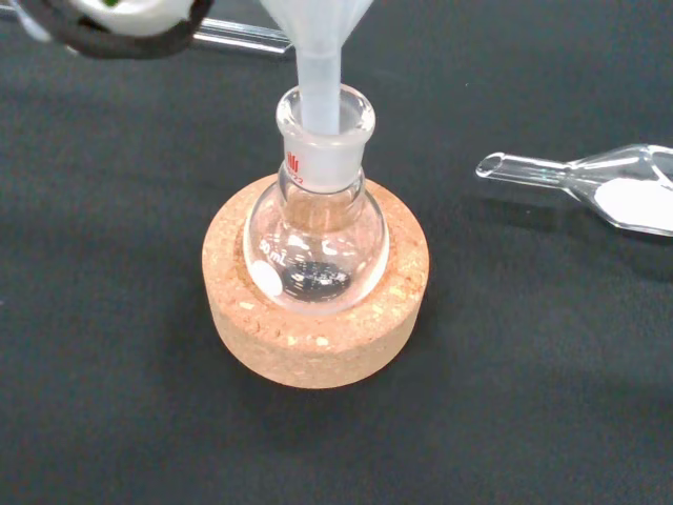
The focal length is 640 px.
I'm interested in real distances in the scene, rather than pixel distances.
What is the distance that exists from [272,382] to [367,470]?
0.044 m

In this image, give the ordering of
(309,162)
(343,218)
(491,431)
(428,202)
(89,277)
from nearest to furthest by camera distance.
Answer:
(309,162)
(343,218)
(491,431)
(89,277)
(428,202)

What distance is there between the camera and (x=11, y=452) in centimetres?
20.5

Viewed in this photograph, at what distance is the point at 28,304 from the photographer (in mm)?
237

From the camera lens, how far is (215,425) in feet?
0.703

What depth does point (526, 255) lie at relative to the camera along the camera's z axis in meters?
0.265

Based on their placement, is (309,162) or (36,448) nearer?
(309,162)

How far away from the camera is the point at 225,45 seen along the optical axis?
334mm

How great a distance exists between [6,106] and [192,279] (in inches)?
5.25

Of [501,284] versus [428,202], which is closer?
[501,284]

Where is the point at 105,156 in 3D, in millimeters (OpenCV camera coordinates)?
(-102, -43, 283)

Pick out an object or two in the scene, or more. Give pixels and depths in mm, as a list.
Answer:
- round-bottom flask [314,237]: 199 mm

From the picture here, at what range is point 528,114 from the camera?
31.7 centimetres

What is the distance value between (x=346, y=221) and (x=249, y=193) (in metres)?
0.053

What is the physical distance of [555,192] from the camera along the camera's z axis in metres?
0.287

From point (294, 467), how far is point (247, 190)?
99mm

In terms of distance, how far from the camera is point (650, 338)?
0.245 meters

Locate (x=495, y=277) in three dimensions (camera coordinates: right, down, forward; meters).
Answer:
(0.063, 0.010, 0.258)
